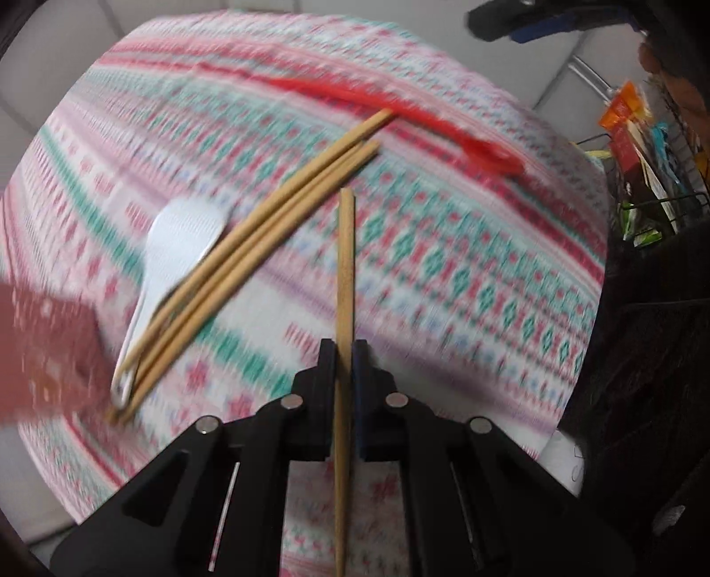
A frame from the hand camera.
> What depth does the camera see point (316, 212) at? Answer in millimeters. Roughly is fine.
153 mm
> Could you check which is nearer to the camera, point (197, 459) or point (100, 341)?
point (197, 459)
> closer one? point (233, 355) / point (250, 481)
point (250, 481)
